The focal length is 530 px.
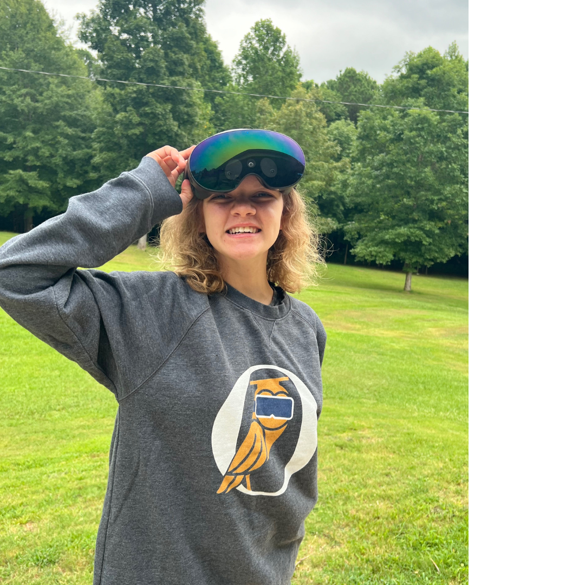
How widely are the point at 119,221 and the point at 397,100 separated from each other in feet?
99.2

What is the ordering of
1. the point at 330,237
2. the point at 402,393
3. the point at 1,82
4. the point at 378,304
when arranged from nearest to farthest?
the point at 402,393, the point at 378,304, the point at 1,82, the point at 330,237

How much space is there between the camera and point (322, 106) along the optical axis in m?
39.5

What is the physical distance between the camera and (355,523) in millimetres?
3762

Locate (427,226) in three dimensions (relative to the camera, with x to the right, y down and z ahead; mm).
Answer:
(6313, -3112, 24797)

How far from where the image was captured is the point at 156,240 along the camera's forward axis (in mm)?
2320

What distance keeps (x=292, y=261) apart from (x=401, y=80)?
2958 cm

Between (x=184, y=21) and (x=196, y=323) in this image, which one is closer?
(x=196, y=323)

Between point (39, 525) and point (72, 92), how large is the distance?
28472 millimetres

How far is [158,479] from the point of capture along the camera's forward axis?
132 cm

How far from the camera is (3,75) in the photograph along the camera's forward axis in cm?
2692

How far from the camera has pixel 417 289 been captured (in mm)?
26469

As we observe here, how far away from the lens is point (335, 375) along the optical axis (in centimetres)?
851

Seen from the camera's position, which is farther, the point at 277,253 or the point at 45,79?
the point at 45,79

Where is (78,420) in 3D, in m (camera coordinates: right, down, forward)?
(-2.43, 1.45, 6.00)

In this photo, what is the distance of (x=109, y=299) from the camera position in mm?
1338

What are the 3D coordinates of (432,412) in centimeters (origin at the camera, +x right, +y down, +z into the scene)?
(186, 160, 703)

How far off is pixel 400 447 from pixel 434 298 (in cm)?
1844

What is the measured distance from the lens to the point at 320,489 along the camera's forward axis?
14.0ft

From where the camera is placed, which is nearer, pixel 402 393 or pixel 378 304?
pixel 402 393

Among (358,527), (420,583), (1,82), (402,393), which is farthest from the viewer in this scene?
(1,82)

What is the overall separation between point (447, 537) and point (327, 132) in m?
32.1

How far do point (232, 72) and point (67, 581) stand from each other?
3729cm
